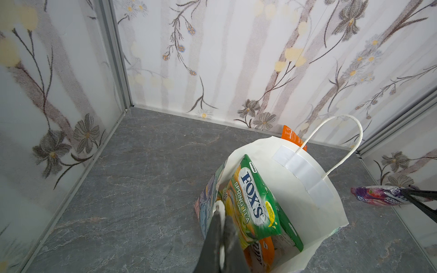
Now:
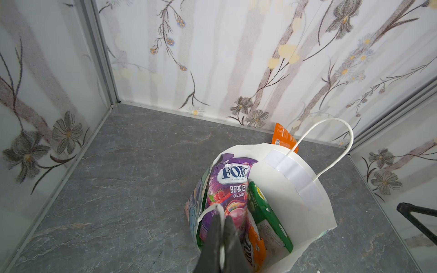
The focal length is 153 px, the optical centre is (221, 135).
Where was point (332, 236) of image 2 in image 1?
[344, 240]
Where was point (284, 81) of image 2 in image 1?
[291, 84]
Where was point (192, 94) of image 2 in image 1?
[201, 98]
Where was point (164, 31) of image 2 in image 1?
[175, 39]
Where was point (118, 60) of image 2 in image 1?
[133, 67]
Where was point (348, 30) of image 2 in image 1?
[354, 32]
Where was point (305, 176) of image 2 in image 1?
[314, 174]
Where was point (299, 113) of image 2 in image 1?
[307, 116]
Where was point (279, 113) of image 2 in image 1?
[287, 115]
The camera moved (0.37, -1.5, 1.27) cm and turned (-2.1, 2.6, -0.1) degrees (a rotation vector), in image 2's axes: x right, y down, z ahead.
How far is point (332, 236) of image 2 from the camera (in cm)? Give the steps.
In image 1: (344, 240)
Lens distortion: small, but non-square pixels can throw off triangulation
Estimated depth ≈ 50.8 cm
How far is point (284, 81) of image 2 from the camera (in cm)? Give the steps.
In image 1: (291, 84)
Lens distortion: small
Without the rotation = (291, 84) rotated by (2.1, -2.6, 0.1) degrees = (284, 79)
Parallax in y = 79 - 81 = -2 px, too small to triangulate
Estimated depth ≈ 58.5 cm
